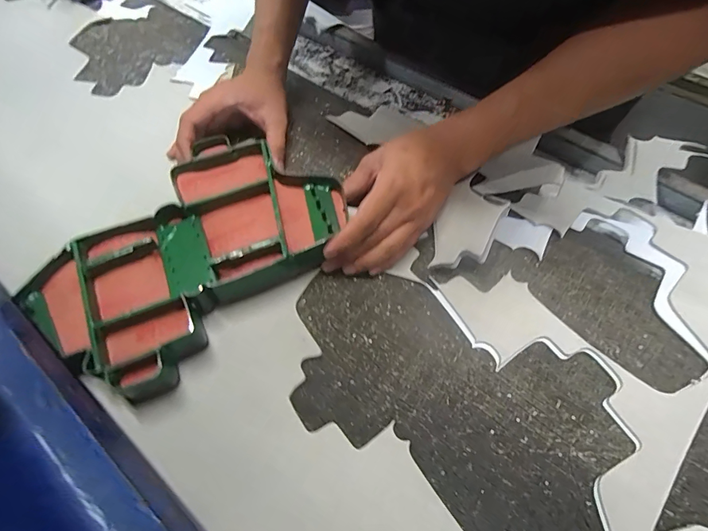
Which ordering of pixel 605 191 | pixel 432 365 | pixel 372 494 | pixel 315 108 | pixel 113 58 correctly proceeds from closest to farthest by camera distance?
pixel 372 494 → pixel 432 365 → pixel 605 191 → pixel 315 108 → pixel 113 58

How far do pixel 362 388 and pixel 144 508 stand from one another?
0.176 meters

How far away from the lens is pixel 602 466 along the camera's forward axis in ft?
0.900

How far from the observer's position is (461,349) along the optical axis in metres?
0.319

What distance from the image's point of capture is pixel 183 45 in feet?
1.791

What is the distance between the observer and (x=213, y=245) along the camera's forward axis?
35.2cm

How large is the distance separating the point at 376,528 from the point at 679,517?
20.1 cm

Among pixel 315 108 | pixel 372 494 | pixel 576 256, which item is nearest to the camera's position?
pixel 372 494

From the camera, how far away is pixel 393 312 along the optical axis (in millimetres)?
337

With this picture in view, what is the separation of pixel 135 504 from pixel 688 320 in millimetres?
413

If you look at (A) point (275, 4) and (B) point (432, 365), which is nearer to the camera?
(B) point (432, 365)

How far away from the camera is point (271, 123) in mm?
414

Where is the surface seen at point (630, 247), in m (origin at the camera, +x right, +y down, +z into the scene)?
(0.259, -0.016, 0.370)

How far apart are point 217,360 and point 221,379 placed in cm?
1.7

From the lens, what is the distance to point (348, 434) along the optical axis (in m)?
0.287

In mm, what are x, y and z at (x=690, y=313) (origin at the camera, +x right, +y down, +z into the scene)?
(283, 41, 332)

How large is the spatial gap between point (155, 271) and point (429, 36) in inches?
14.36

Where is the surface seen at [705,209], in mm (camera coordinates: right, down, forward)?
(340, -54, 385)

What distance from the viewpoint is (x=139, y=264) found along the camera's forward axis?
341mm

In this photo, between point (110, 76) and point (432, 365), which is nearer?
point (432, 365)

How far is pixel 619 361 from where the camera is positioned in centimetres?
31.4

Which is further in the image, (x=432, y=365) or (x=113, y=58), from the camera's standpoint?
(x=113, y=58)

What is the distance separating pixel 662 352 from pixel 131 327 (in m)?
0.431
